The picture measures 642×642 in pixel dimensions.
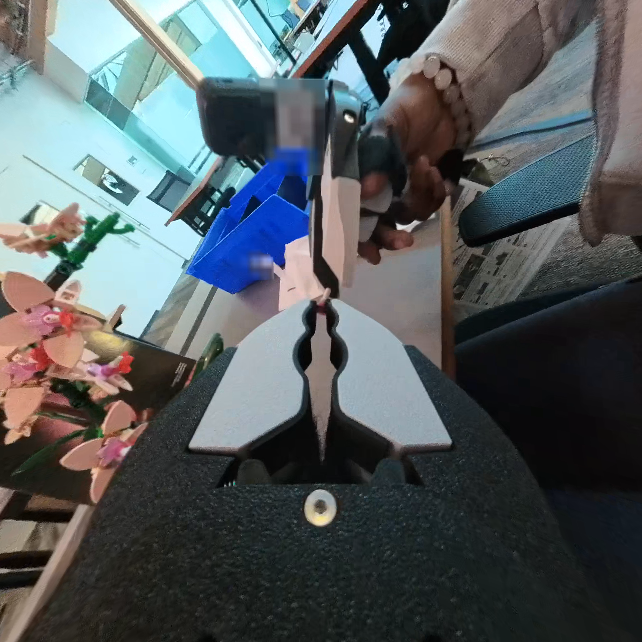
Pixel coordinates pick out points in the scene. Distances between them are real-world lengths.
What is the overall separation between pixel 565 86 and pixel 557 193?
4.847 feet

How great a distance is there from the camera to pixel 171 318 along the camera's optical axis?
3802 mm

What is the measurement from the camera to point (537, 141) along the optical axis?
1107 mm

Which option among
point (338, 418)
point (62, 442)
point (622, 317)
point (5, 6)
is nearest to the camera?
point (338, 418)

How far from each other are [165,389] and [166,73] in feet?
22.170

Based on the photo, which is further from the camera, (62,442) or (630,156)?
(62,442)

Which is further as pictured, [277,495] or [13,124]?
[13,124]

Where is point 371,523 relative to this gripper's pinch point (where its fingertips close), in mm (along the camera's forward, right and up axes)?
(-97, 9, -45)

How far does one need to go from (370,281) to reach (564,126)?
4.482 feet

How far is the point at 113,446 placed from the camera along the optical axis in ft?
0.539

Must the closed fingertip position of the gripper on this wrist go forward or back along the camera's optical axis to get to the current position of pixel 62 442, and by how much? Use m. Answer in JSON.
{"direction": "forward", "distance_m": 0.170}

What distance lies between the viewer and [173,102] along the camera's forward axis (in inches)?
191.44

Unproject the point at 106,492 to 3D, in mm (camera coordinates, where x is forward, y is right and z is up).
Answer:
(56, -45, -36)

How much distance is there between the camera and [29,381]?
0.144 meters

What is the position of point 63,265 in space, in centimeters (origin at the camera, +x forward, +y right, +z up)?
(14.3, -13.6, 2.9)

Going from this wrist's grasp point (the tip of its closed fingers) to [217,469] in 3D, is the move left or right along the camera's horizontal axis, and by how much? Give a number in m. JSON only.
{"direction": "left", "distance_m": 0.023}

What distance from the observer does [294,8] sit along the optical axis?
462.5 cm

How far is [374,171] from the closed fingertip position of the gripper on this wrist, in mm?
82

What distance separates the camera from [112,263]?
4.167 metres

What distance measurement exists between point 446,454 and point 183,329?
761mm

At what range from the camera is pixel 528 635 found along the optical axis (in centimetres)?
3.6

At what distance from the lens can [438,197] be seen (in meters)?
0.206

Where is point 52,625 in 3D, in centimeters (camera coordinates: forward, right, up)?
(4.1, -4.0, -4.6)

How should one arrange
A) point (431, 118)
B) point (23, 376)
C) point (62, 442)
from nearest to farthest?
point (23, 376) → point (431, 118) → point (62, 442)

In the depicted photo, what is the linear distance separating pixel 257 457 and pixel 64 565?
0.723 meters

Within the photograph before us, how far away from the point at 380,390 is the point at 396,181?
0.141 metres
